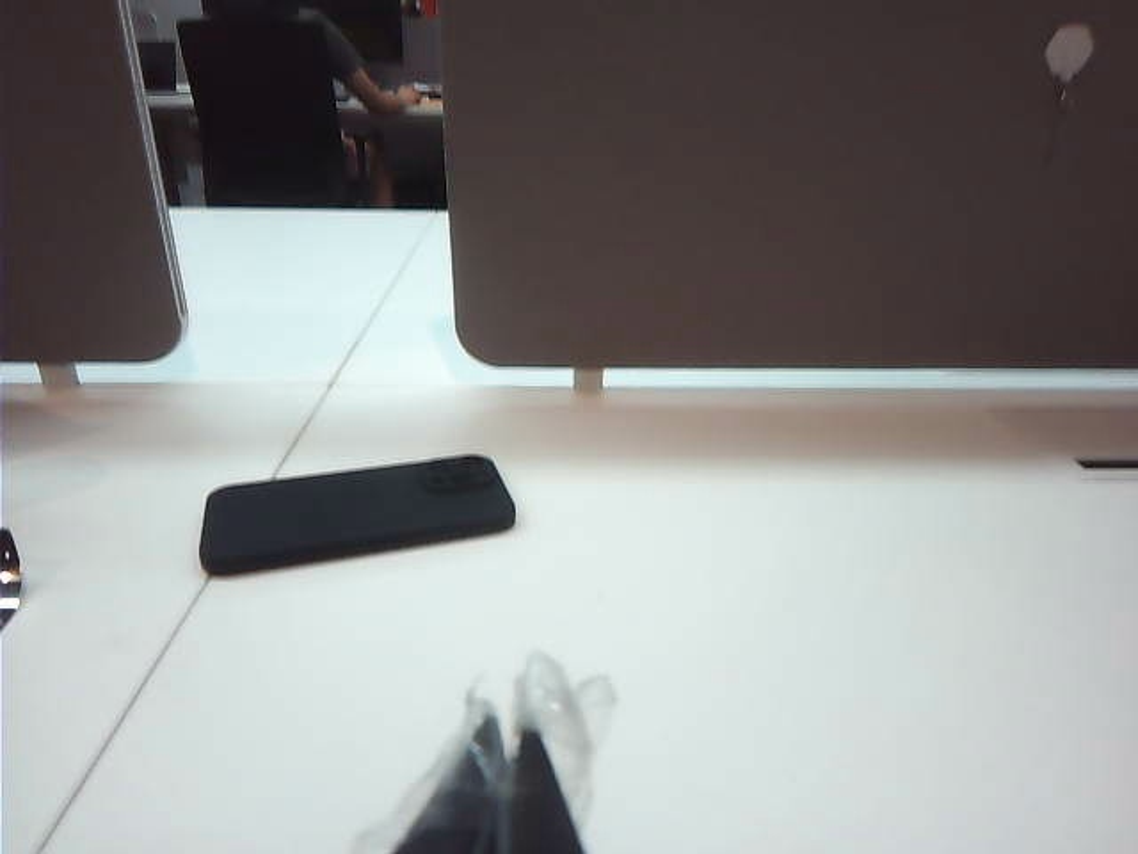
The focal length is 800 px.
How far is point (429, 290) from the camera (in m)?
0.87
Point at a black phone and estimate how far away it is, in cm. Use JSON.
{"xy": [294, 520], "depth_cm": 43.1}
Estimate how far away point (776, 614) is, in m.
0.38
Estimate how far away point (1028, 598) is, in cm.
39.9
